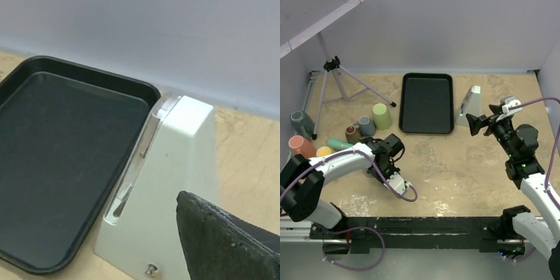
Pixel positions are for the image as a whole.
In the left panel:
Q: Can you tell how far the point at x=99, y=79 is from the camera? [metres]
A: 0.602
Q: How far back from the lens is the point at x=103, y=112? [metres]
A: 0.564
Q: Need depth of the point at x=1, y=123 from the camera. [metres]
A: 0.532
